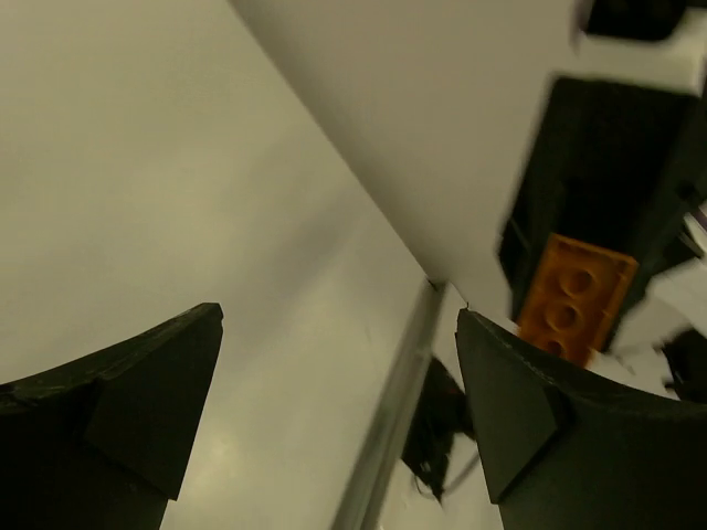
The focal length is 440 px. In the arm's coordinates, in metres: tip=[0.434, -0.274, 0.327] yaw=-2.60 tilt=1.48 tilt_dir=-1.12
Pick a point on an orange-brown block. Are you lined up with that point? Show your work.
Orange-brown block: pixel (582, 281)
Where the gripper would land if lowered straight down: (63, 435)
Error right in the image ≈ 0.083 m
Error up in the image ≈ 0.026 m
Image right, in the arm's axes = (cos(yaw), sin(yaw)) = (cos(-2.60), sin(-2.60)) = (-0.857, -0.516)
Image up, in the arm's axes = (-sin(yaw), cos(yaw)) = (0.516, -0.857)
Move = error right × image right + error up × image up = 0.083 × (-0.857, -0.516) + 0.026 × (0.516, -0.857) = (-0.058, -0.065) m
Target = tip + move = (0.434, -0.274) + (-0.058, -0.065) = (0.376, -0.339) m
Distance to move = √((-0.058)² + (-0.065)²) = 0.087 m
Lined up (within 0.02 m)? 0.087 ≥ 0.02, so no
